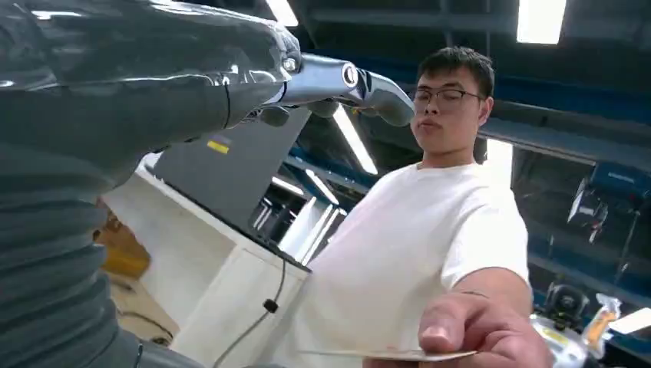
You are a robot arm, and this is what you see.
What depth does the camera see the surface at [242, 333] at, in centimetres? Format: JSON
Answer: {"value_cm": 59.1}
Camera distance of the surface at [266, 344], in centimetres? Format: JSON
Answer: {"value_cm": 65.7}
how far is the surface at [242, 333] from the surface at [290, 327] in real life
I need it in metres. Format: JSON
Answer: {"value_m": 0.120}
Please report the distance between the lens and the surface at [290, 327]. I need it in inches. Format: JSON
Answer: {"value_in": 26.8}
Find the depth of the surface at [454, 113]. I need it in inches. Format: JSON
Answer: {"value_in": 25.8}
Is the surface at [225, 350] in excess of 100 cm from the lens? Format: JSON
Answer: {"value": false}
